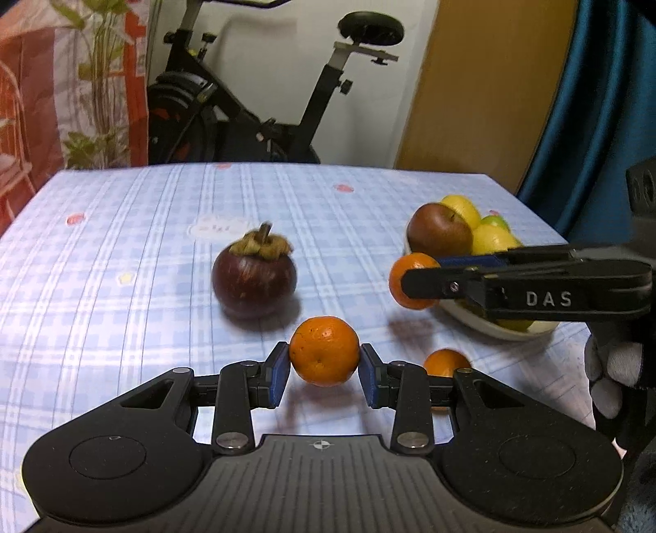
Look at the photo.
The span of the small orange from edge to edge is 3.3 centimeters.
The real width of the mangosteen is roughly 5.8 centimeters.
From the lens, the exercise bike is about 101.9 centimeters away.
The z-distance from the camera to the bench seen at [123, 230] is 27.4 centimeters.
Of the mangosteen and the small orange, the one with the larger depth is the mangosteen.
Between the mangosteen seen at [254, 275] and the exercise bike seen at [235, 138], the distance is 100.9 centimeters.
